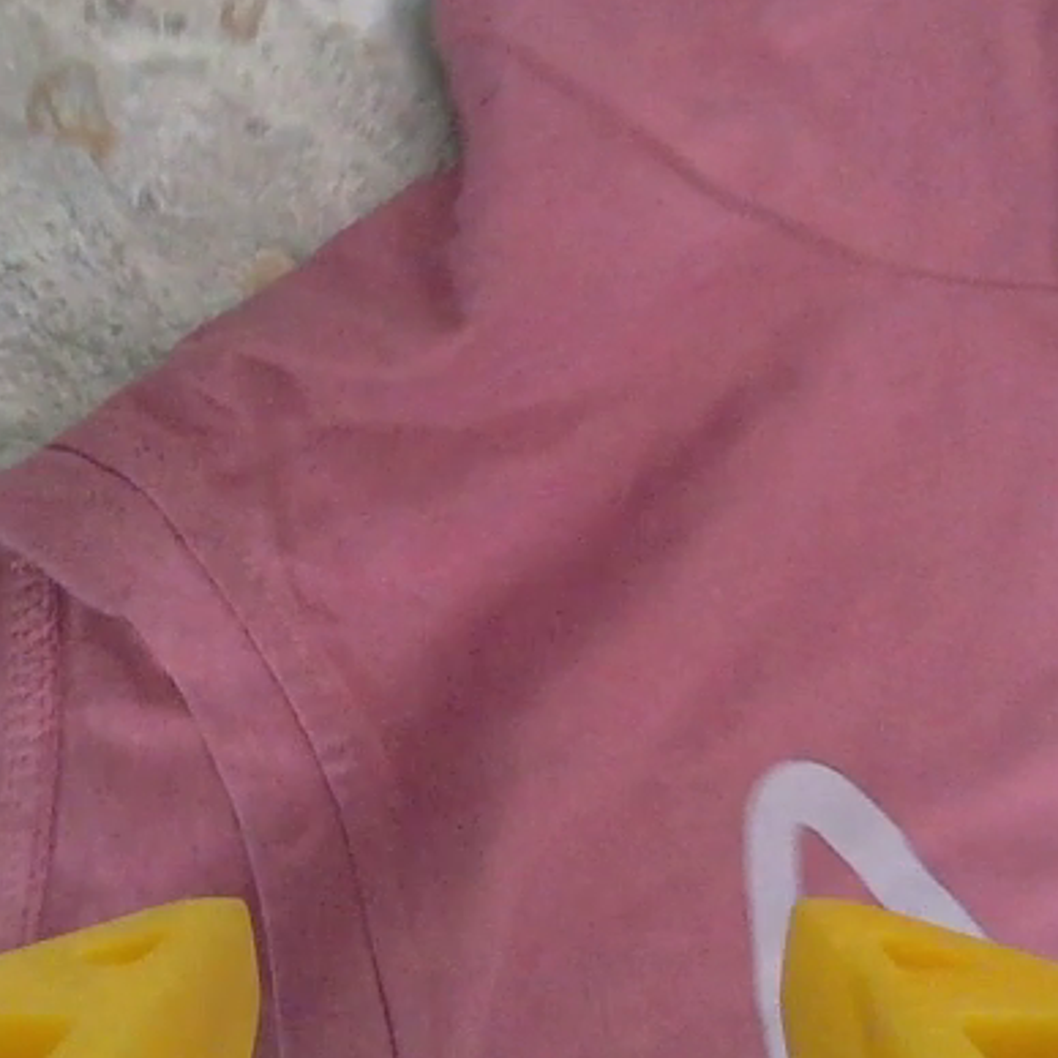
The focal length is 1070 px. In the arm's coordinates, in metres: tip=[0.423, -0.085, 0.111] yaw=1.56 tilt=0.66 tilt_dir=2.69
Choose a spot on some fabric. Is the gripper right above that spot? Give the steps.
Fabric: at (773, 489)
Spot straight below the gripper: (356, 845)
Gap right in the picture ~ 0.080 m
Gap up in the picture ~ 0.063 m
Picture right, in the arm's axes = (cos(yaw), sin(yaw)) = (cos(1.56), sin(1.56)) = (0.011, 1.000)
Picture up, in the arm's axes = (-sin(yaw), cos(yaw)) = (-1.000, 0.011)
Move = gap right * picture right + gap up * picture up = 0.080 * (0.011, 1.000) + 0.063 * (-1.000, 0.011) = (-0.062, 0.081) m
Goal = tip + move = (0.423, -0.085) + (-0.062, 0.081) = (0.361, -0.004) m
Distance to move = sqrt((-0.062)**2 + 0.081**2) = 0.102 m
Lined up (within 0.02 m)? 0.102 >= 0.02, so no
